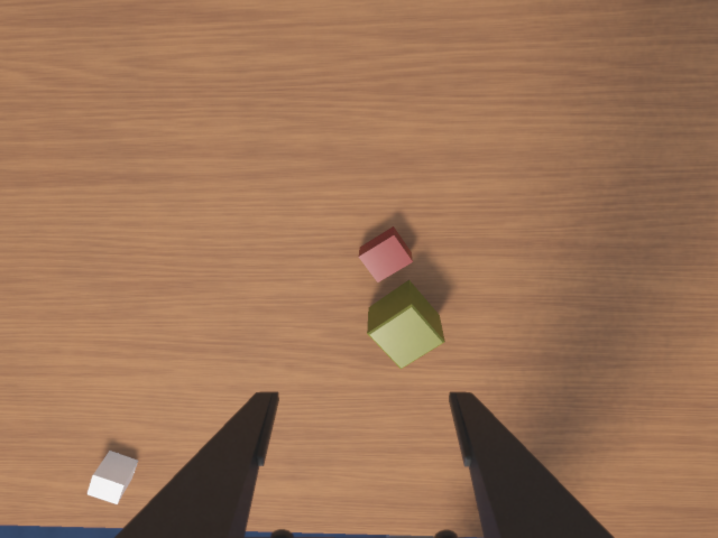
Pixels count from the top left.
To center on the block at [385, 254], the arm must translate right.
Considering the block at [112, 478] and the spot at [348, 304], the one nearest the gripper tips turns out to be the spot at [348, 304].
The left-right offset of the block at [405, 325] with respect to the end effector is 3.0 cm right.
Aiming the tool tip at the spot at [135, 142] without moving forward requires 15.8 cm left and 5.0 cm up.
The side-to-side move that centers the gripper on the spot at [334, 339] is 2.3 cm left.
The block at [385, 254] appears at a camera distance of 33.1 cm.
